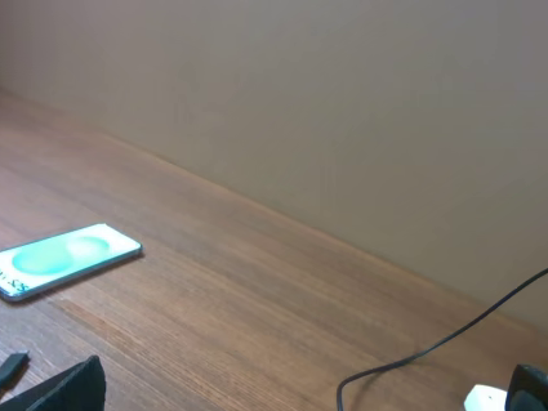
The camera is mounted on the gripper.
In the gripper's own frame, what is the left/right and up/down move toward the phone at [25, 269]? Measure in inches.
10.0 in to the left / 4.5 in down
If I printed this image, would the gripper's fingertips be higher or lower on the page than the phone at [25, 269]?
lower
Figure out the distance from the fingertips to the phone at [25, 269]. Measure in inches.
14.8 in
